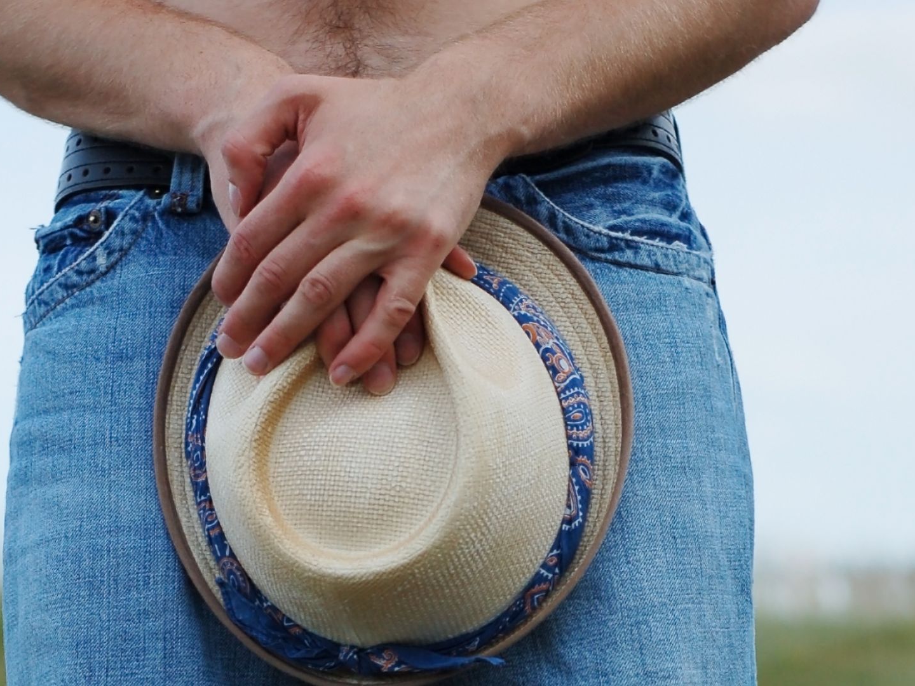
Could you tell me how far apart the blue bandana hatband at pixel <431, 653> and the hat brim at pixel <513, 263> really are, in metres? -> Just about 0.218 metres.
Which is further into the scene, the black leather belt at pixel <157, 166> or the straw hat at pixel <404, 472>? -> That would be the black leather belt.
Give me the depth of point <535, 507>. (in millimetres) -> It's 1022 millimetres away.
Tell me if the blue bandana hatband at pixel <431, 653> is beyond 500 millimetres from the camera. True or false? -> True.
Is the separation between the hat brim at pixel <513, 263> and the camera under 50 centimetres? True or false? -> False.
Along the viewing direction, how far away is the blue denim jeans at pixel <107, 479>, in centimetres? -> It's about 112.6 centimetres away.
